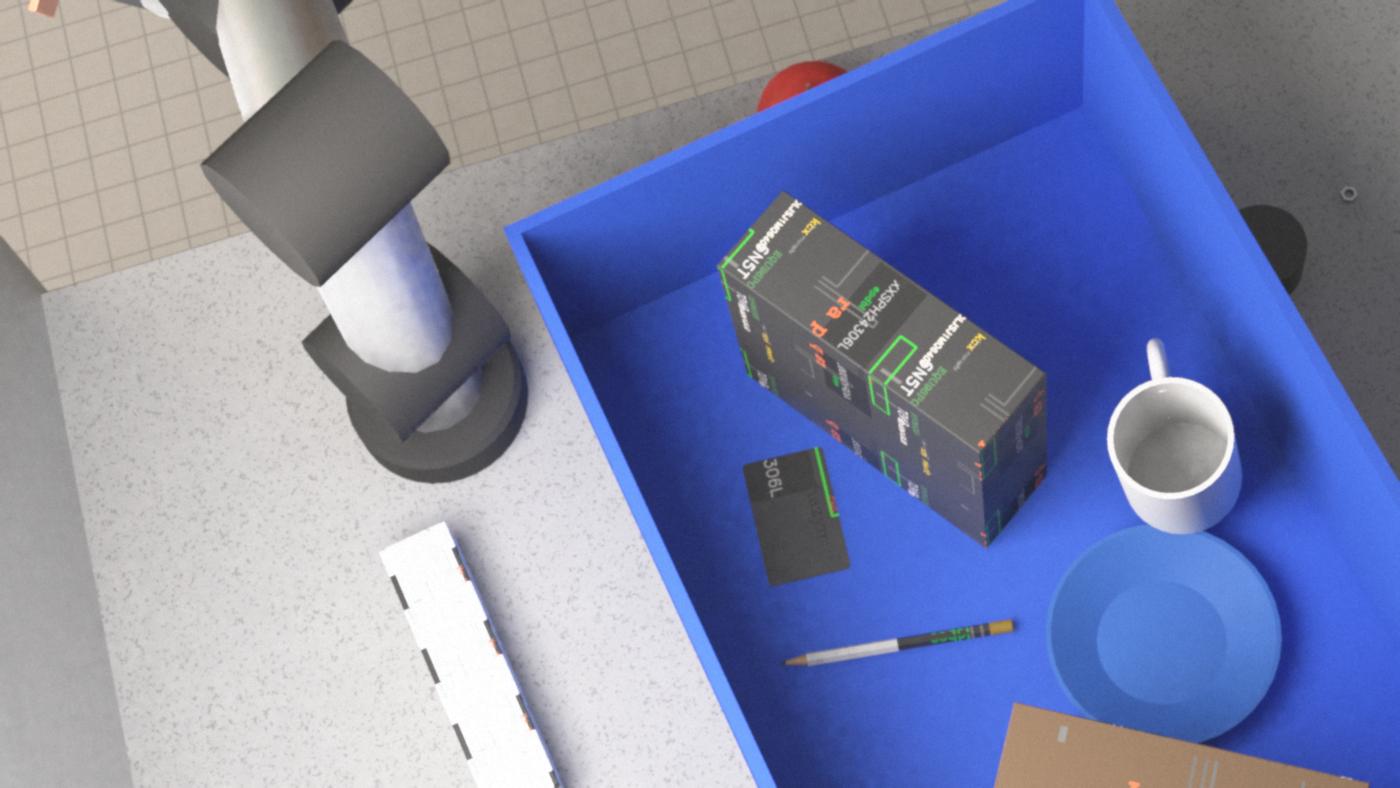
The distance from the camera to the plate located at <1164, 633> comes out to 5 feet.
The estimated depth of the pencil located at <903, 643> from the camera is 6 feet.
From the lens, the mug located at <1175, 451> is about 6 feet away.
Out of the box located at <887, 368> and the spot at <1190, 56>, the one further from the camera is the spot at <1190, 56>.
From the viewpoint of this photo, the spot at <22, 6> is 9 feet away.
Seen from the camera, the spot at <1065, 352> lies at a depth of 6 feet.
